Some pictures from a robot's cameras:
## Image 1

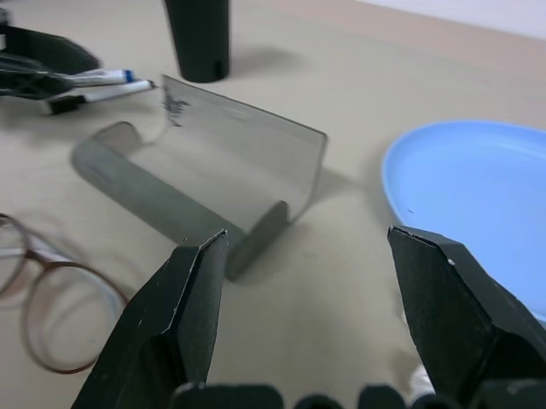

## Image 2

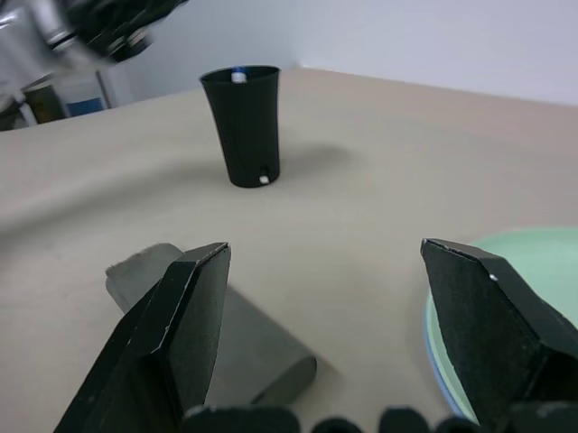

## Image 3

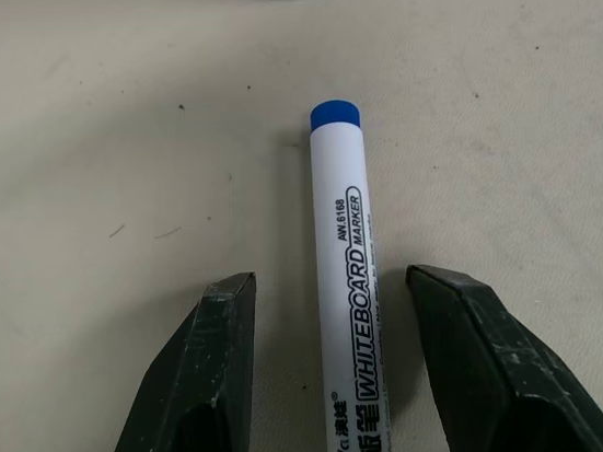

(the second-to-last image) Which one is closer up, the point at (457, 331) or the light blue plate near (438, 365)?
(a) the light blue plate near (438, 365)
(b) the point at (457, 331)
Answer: b
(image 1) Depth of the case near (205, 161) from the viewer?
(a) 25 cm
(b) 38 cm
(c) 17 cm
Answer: a
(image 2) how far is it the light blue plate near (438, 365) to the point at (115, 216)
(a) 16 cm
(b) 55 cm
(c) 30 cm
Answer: c
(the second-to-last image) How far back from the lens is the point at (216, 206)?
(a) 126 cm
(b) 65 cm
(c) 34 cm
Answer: c
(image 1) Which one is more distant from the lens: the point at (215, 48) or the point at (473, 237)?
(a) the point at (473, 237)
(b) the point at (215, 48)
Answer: b
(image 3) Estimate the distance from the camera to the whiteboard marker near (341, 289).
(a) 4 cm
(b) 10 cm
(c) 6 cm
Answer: b
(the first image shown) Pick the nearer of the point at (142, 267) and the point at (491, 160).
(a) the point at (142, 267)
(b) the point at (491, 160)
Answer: a
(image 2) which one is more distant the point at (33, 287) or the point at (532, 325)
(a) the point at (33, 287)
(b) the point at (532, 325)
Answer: a
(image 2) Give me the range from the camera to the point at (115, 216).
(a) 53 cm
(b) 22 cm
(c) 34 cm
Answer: c
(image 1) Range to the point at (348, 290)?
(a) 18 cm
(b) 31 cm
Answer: a
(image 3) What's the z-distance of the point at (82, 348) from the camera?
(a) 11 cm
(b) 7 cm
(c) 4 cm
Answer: a
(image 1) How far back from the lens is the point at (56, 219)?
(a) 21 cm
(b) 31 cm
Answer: a
